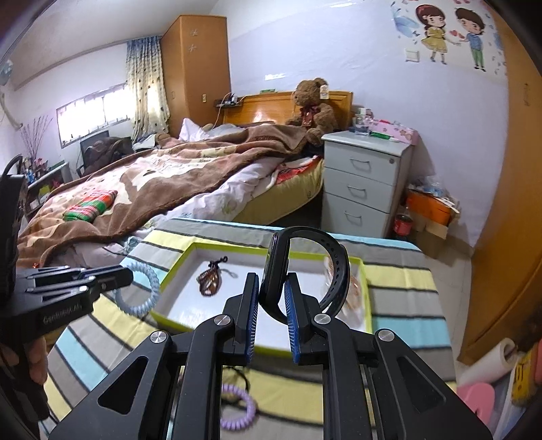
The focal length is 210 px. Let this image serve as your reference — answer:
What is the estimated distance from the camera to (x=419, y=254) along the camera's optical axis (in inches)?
12.55

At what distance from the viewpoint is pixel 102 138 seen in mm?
1703

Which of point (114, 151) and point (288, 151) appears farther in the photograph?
point (114, 151)

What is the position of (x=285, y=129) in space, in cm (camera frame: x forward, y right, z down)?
(110.6, 9.2, -56.2)

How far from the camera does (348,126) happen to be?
1137mm

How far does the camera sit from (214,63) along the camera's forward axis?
1659mm

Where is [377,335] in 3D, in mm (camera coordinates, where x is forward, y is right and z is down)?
(63, 41, 41)

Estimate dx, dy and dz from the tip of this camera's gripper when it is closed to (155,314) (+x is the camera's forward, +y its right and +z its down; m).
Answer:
(0.089, -0.144, 0.073)

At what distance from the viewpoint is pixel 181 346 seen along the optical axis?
0.064 m

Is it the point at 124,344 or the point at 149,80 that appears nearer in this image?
the point at 124,344

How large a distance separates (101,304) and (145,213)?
0.401m

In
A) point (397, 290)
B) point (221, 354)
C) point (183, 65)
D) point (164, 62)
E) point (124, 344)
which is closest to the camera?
point (221, 354)

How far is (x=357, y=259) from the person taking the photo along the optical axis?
284 mm

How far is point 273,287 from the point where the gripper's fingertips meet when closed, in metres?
0.020

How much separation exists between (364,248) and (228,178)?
600mm

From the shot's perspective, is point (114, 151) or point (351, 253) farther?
point (114, 151)

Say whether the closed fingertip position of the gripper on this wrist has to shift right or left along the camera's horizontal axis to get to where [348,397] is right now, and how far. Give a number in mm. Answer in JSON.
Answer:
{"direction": "right", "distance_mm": 21}

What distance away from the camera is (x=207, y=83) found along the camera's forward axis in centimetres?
173.7

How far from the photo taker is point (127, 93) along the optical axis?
5.720 ft

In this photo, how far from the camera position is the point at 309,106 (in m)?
1.057

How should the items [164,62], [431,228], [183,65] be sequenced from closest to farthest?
[431,228]
[183,65]
[164,62]

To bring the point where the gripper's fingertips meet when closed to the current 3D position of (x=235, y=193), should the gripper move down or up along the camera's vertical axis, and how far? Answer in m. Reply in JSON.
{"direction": "up", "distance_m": 0.157}

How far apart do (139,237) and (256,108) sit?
5.300 ft

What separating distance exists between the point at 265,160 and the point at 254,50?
1.502 metres

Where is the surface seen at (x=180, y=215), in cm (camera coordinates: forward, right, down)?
(60.8, -27.8, -3.7)

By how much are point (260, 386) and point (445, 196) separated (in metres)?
1.312

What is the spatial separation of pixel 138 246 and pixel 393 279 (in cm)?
49.5
